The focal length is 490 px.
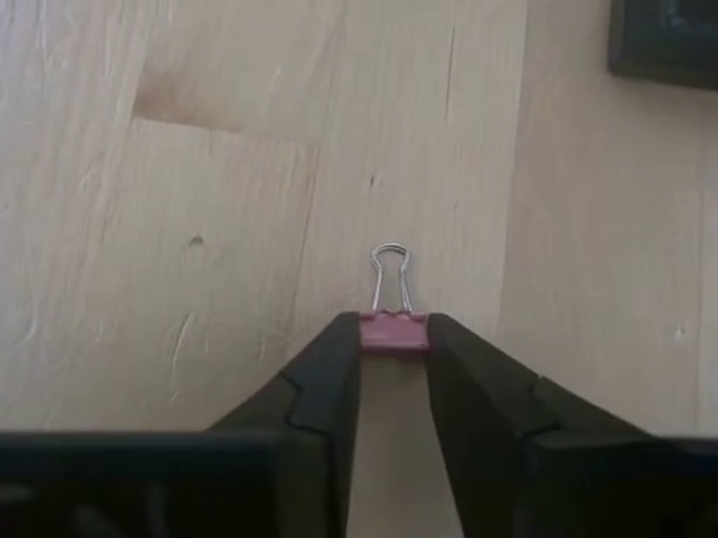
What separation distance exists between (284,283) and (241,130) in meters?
0.038

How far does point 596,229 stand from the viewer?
11.3cm

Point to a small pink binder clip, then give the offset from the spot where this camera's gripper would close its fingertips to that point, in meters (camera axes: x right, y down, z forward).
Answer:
(395,332), offset (0.000, -0.005, -0.006)

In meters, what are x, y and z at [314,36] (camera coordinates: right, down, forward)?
(-0.011, -0.057, 0.118)

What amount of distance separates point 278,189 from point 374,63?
0.039 metres

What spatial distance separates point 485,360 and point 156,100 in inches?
3.72

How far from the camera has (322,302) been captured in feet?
0.353

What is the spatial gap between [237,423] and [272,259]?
5.3 cm

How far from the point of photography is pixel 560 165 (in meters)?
0.115

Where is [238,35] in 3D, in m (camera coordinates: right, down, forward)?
(-0.030, -0.058, 0.117)

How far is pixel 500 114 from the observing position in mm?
117

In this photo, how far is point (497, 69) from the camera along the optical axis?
0.119 m

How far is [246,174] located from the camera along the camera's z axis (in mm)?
111

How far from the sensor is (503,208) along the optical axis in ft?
0.371

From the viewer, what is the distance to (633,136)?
0.117 m
